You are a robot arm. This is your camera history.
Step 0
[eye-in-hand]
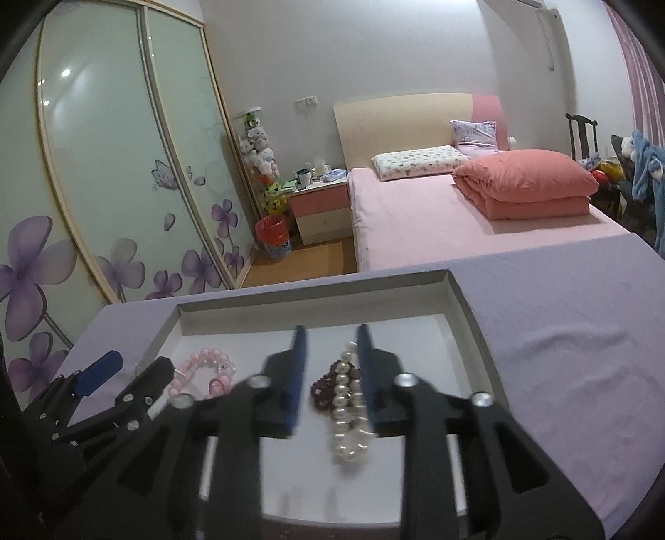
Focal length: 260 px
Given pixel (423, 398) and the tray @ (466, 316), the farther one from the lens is the tray @ (466, 316).
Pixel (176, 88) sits 107 centimetres from the camera.
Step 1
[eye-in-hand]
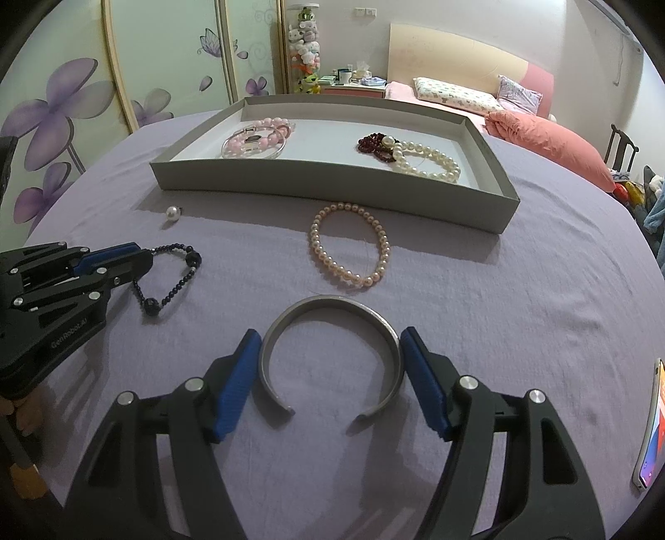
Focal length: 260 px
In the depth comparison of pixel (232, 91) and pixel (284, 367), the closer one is pixel (284, 367).
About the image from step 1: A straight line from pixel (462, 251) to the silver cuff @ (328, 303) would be 10 centimetres long.
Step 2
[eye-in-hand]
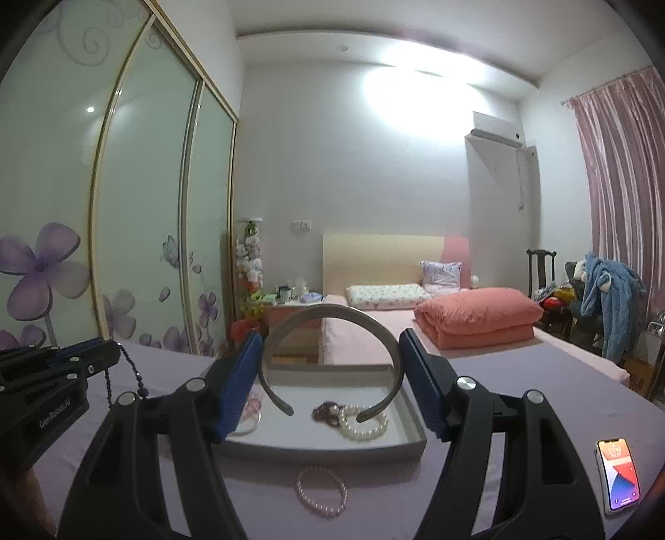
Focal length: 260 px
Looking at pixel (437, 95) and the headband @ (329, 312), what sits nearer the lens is the headband @ (329, 312).
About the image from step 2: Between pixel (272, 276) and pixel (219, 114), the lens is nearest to pixel (219, 114).
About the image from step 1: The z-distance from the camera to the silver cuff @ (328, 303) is 13 centimetres.
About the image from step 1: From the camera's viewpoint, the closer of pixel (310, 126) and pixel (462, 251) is pixel (462, 251).
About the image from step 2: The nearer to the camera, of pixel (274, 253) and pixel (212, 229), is pixel (212, 229).
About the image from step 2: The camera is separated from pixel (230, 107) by 186 centimetres.
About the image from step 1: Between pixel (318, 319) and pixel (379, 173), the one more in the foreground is pixel (318, 319).
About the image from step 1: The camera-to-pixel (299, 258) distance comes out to 15 centimetres.
